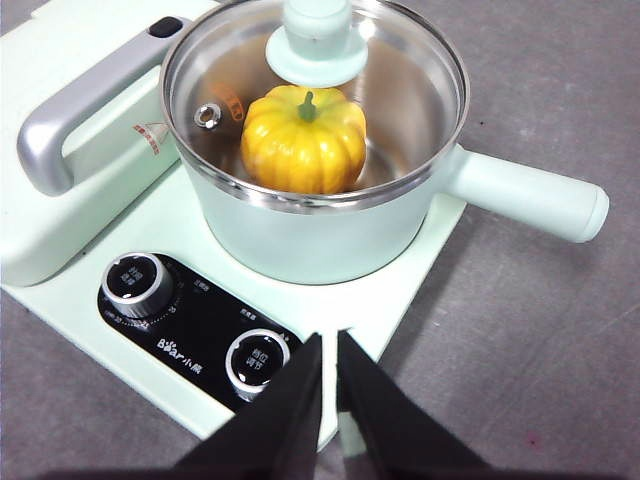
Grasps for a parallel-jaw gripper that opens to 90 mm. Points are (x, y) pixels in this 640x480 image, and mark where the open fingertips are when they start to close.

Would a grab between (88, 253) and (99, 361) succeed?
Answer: No

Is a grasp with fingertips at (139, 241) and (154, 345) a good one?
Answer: Yes

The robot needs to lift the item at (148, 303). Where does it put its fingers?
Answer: [[106, 242], [187, 340]]

